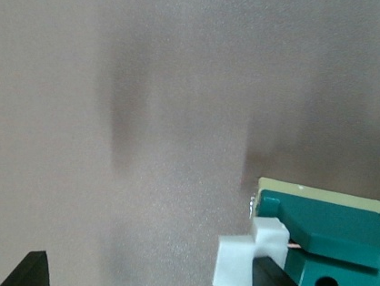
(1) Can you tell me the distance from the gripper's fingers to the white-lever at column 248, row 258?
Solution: 47 mm.
